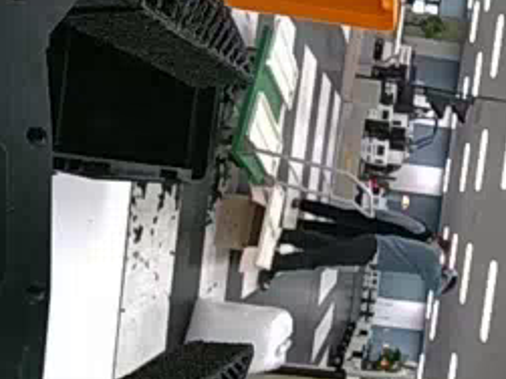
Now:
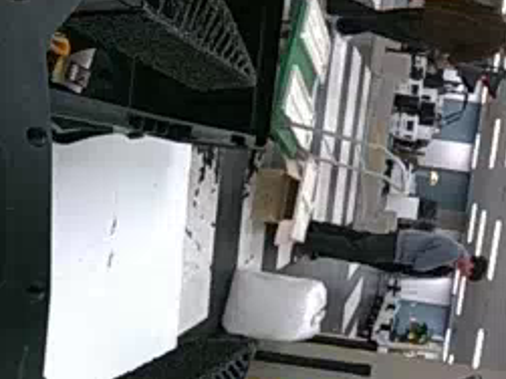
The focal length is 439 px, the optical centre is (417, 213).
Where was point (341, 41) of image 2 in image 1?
[310, 67]
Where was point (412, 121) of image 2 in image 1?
[382, 146]
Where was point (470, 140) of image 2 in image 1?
[441, 164]
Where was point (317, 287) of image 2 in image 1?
[282, 315]
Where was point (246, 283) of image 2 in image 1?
[208, 312]
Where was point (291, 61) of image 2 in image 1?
[257, 87]
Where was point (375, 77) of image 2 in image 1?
[346, 103]
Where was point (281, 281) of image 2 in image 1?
[244, 309]
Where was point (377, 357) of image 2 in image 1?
out of view
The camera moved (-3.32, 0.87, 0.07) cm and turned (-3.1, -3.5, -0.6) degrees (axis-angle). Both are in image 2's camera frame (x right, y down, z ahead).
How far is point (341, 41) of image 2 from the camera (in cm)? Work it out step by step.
Match in image 1: (310, 67)
Lens distortion: small
Without the rotation = (310, 67) rotated by (3.1, 3.5, 0.6) degrees = (338, 41)
Disparity in x = 338 − 341 = -3 px, too small to triangulate
Depth by eye ≈ 444.2 cm
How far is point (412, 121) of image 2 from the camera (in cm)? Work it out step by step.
Match in image 1: (382, 146)
Lens distortion: small
Without the rotation = (382, 146) rotated by (3.1, 3.5, 0.6) degrees = (410, 121)
Disparity in x = 410 − 412 = -2 px, too small to triangulate
Depth by eye ≈ 957.3 cm
